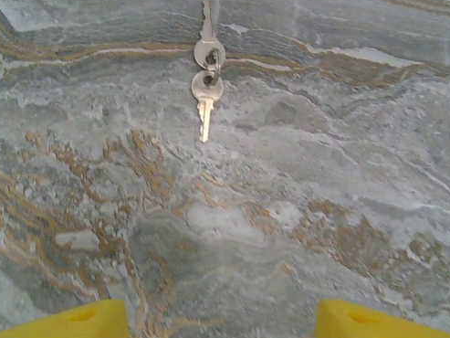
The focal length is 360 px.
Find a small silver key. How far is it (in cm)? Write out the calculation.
Position in the image: (208, 50)
Edge pixels: (209, 3), (209, 69)
Size in pixels = 69 − 3 = 66 px
True size ≈ 3.0 cm
Depth = focal length × true size / size in pixels = 360 × 3.0 / 66 = 16.4 cm
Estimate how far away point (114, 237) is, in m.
0.15
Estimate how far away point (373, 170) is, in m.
0.19
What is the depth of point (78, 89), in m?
0.14
